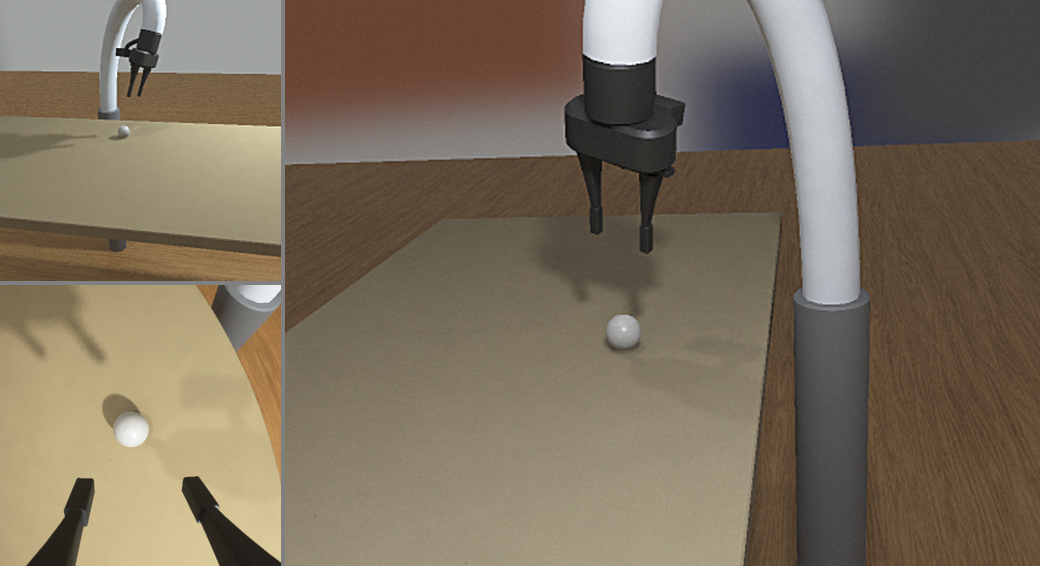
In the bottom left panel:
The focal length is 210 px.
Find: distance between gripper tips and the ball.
Close to 10.4 cm.
